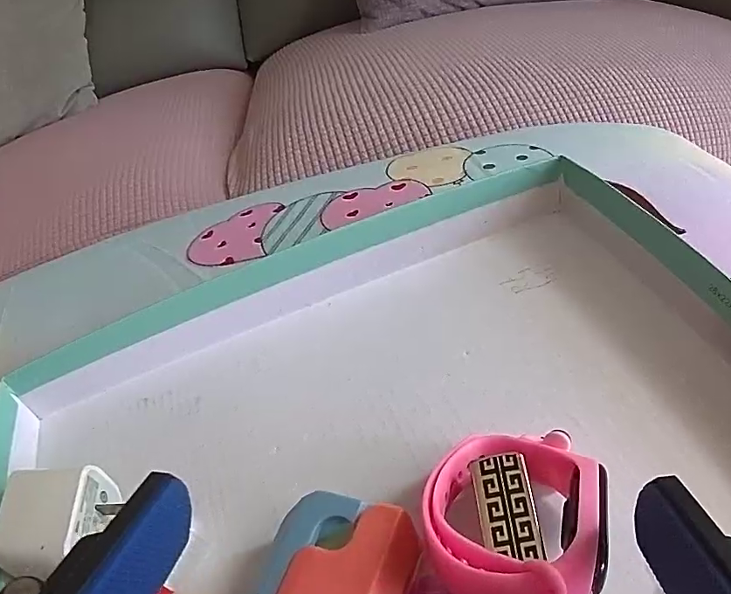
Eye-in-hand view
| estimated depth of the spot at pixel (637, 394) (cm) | 16.6 |
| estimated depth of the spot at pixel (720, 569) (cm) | 6.4 |
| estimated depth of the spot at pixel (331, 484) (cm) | 16.9 |
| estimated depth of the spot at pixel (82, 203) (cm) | 44.0 |
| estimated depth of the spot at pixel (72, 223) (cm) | 41.7 |
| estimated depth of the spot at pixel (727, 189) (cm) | 25.9 |
